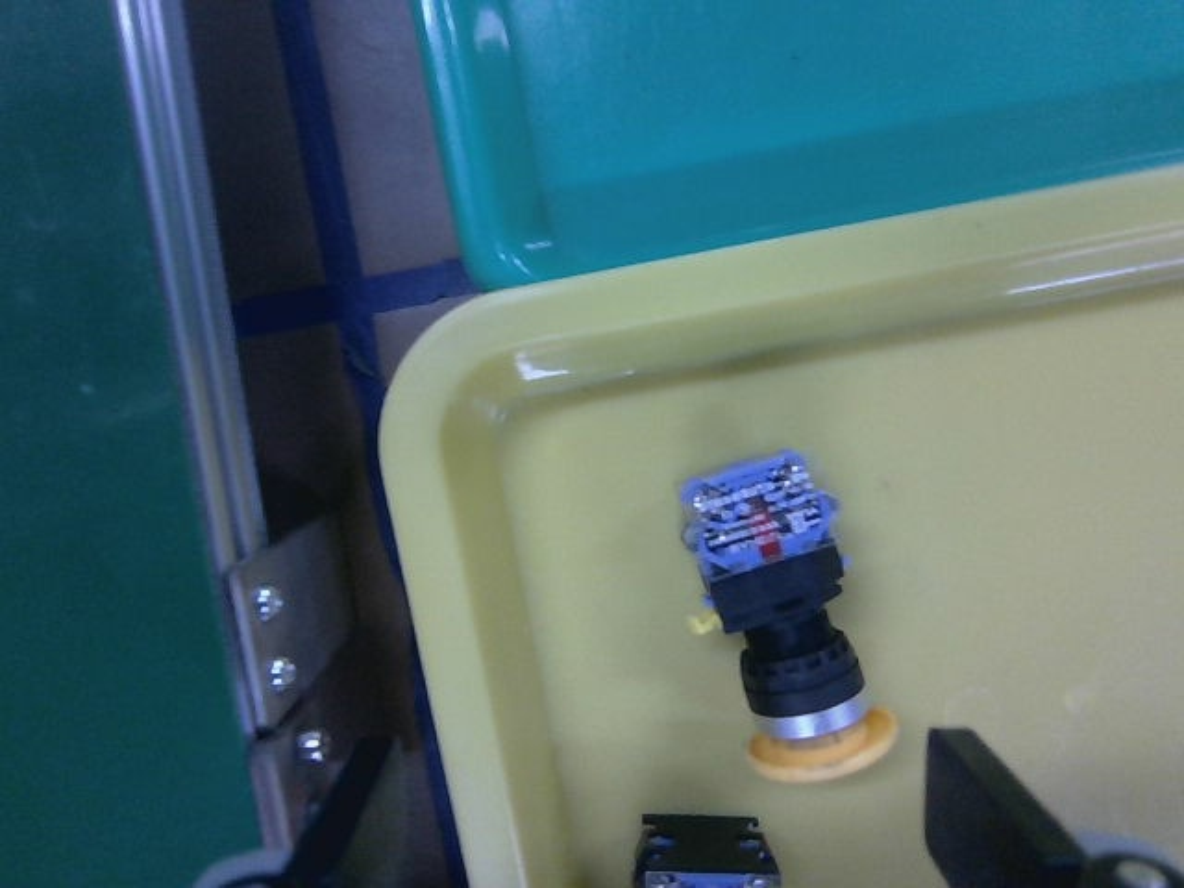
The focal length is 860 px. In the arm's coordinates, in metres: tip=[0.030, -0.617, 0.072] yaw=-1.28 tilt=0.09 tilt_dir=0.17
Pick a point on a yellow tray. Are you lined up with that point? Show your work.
Yellow tray: pixel (968, 365)
Going straight down, the gripper lands at: (636, 648)
Error right in the image ≈ 0.089 m
Error up in the image ≈ 0.075 m
Image right, in the arm's axes = (cos(yaw), sin(yaw)) = (cos(-1.28), sin(-1.28)) = (0.287, -0.958)
Image up, in the arm's axes = (-sin(yaw), cos(yaw)) = (0.958, 0.287)
Move = error right * image right + error up * image up = 0.089 * (0.287, -0.958) + 0.075 * (0.958, 0.287) = (0.097, -0.064) m
New position = tip + move = (0.030, -0.617) + (0.097, -0.064) = (0.127, -0.681) m
Distance to move = sqrt(0.097^2 + (-0.064)^2) = 0.116 m
Lined up (within 0.02 m)? 0.116 >= 0.02, so no
